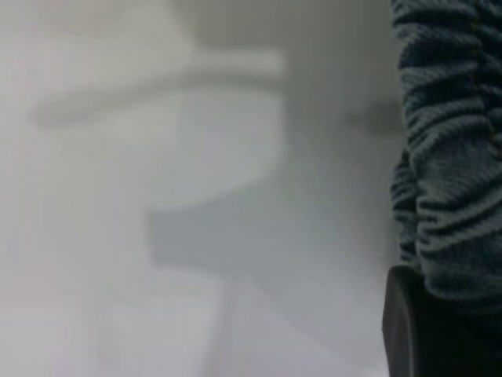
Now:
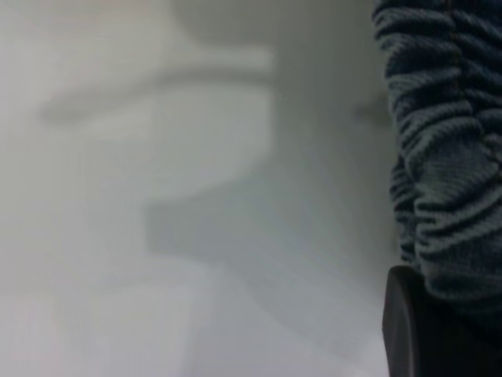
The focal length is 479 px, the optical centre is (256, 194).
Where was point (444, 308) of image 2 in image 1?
on the gripper
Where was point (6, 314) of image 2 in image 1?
out of view
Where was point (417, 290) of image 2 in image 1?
on the gripper
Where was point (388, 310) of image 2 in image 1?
on the gripper
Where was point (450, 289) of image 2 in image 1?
on the gripper
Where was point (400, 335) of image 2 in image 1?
on the gripper
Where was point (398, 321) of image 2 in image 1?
on the gripper
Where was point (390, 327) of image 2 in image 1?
on the gripper
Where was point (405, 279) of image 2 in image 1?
on the gripper
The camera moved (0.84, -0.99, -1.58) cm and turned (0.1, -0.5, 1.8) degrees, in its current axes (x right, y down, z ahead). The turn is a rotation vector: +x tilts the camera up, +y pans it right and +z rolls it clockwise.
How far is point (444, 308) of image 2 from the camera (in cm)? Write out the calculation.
In image 1: it moves with the camera, so can't triangulate
Estimated depth ≈ 10.5 cm
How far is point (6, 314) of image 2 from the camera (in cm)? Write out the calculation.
In image 1: out of view, so can't triangulate
Estimated depth ≈ 17.2 cm
